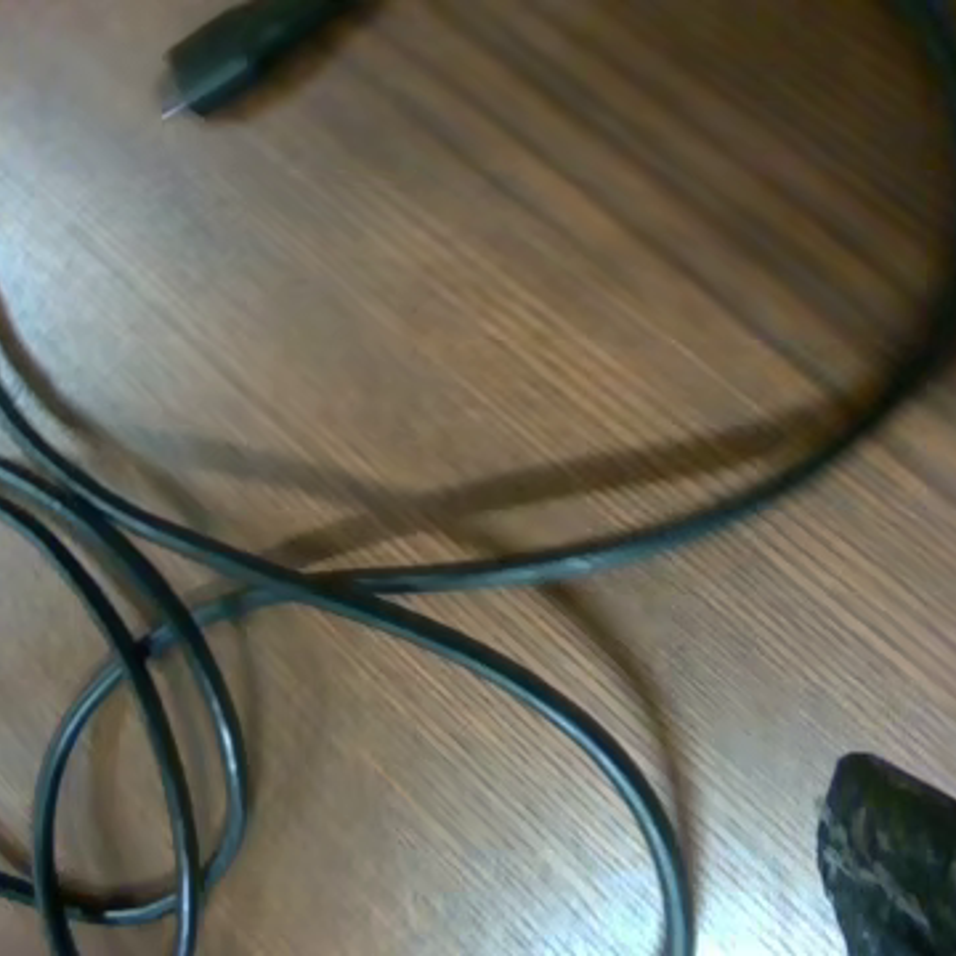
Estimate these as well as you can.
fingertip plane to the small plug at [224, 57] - 5 inches
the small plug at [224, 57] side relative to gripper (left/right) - Left
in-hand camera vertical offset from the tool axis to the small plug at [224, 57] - 3 inches up
